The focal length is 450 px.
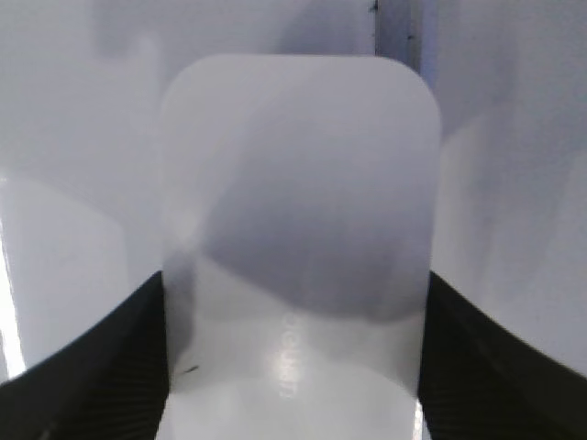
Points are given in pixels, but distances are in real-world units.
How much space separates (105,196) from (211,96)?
8.3 cm

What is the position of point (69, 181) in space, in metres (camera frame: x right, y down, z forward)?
(-0.078, -0.008, 0.155)

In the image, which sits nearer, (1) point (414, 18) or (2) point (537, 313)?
(1) point (414, 18)

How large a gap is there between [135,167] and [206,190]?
0.07 metres

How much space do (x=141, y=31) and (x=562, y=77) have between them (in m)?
0.14

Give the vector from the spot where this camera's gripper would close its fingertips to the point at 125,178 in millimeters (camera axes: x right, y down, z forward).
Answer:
(-57, -34, 34)

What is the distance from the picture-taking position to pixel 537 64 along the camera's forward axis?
0.491 ft

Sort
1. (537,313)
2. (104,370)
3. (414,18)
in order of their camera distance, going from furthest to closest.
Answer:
(537,313) → (414,18) → (104,370)

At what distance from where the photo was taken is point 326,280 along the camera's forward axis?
0.331 ft

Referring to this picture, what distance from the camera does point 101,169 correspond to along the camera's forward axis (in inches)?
6.09

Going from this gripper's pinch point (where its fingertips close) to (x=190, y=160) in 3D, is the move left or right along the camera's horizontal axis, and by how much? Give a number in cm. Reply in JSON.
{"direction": "left", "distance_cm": 2.1}

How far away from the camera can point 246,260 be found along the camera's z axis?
0.10m

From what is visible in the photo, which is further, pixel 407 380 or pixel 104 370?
pixel 407 380

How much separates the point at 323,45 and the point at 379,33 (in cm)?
1.8

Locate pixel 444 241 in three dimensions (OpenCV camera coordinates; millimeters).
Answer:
(54, 14, 163)

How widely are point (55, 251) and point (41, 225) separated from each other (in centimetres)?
1.0

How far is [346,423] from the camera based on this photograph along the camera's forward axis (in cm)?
10.9

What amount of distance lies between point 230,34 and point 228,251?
0.08 metres

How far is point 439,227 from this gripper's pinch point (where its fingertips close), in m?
0.07

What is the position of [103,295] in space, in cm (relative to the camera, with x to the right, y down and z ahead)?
(-7.0, 3.4, 16.5)

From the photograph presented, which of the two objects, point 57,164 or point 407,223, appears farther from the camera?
point 57,164

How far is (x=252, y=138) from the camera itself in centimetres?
9.4

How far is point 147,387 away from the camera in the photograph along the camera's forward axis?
0.311ft

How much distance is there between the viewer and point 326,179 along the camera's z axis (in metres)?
0.10

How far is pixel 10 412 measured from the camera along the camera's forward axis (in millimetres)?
62

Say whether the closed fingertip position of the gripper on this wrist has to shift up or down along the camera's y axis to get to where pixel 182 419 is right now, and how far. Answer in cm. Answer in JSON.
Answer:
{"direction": "down", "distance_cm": 2.7}

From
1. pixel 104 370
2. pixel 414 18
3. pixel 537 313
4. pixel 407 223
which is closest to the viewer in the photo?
pixel 104 370
